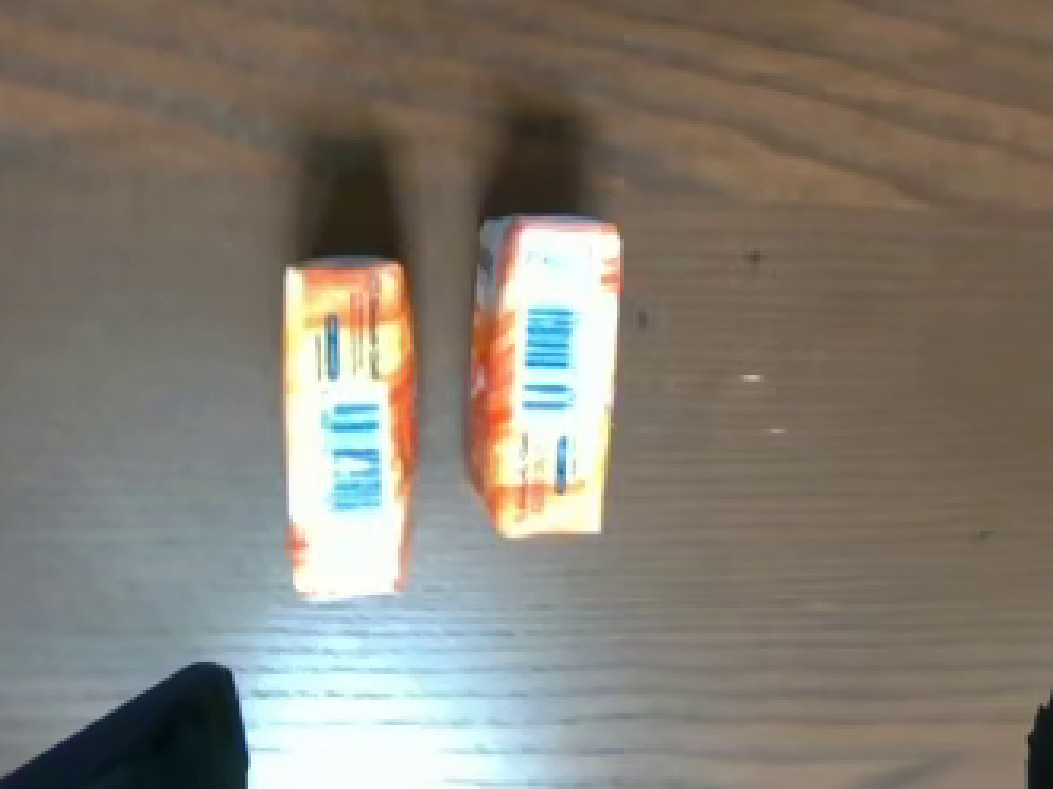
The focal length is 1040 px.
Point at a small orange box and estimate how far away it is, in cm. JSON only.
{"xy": [351, 357], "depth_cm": 22.5}
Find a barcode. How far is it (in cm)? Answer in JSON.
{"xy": [548, 322], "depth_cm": 23.6}
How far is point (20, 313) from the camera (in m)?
0.254
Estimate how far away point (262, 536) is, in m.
0.276
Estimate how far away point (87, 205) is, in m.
0.255
